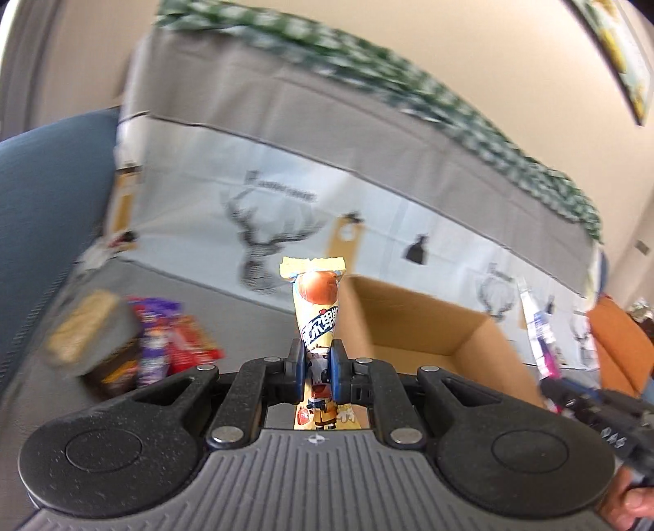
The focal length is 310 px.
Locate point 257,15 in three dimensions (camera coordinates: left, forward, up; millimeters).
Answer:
(105, 375, 445)

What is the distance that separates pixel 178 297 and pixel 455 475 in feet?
1.33

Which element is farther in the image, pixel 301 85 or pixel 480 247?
pixel 480 247

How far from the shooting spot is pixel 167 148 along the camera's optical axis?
0.46 meters

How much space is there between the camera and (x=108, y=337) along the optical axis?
280 millimetres

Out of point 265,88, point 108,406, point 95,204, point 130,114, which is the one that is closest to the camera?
point 108,406

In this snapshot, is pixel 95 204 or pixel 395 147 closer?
pixel 95 204

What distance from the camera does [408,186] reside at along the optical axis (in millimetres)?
601

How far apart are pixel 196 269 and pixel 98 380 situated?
254 mm

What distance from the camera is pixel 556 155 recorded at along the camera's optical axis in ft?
2.63

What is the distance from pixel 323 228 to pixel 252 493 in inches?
21.48

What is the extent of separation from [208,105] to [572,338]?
1.36 metres

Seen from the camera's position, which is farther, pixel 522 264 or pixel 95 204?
pixel 522 264

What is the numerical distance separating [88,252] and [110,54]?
56.6cm

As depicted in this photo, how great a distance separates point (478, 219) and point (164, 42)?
2.544 feet

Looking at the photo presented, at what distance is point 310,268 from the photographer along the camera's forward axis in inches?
6.40

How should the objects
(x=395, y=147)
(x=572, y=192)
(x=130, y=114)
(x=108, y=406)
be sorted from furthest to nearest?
(x=572, y=192) > (x=395, y=147) > (x=130, y=114) > (x=108, y=406)

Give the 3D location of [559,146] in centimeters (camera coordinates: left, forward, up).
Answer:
(-89.2, 78.5, 46.9)

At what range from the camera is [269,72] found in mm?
459

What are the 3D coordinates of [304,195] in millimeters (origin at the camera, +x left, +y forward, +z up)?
(26, 548, 144)

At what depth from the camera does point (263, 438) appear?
60 millimetres

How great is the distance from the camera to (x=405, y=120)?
0.55 m

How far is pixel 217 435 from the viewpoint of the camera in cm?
5.8
